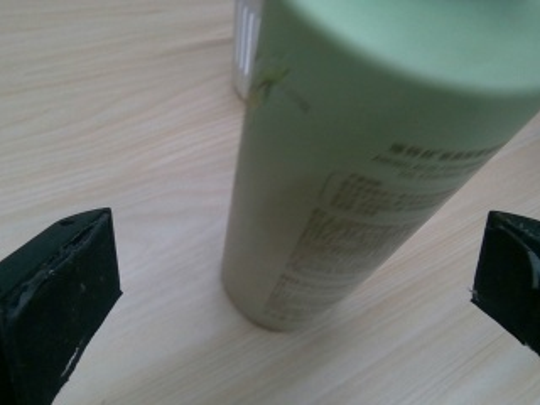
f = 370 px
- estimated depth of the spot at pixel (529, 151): 352 millimeters
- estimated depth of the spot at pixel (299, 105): 92 millimeters
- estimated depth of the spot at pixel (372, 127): 84 millimeters
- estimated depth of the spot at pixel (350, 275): 148 millimeters
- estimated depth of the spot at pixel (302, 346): 215 millimeters
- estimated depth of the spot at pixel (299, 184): 111 millimeters
